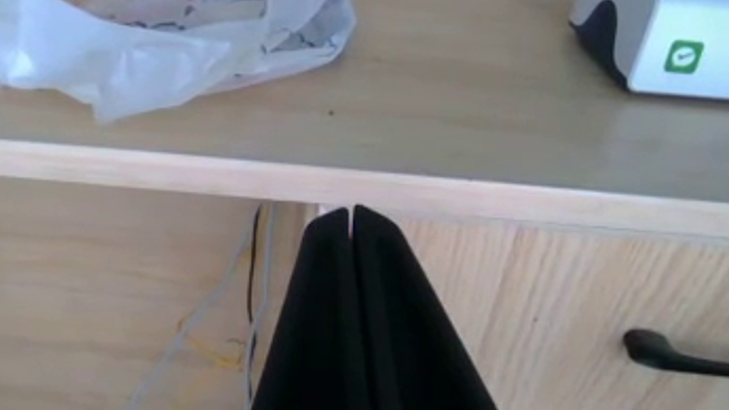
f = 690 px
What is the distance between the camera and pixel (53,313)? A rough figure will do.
90 centimeters
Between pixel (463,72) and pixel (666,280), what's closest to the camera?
Pixel (666,280)
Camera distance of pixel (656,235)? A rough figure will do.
31 centimeters
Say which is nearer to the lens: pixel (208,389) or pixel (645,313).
Pixel (645,313)
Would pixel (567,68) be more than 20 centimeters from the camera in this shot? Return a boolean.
True
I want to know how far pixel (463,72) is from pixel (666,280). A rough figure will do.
15 centimeters
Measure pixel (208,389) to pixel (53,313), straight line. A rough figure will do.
25 centimeters
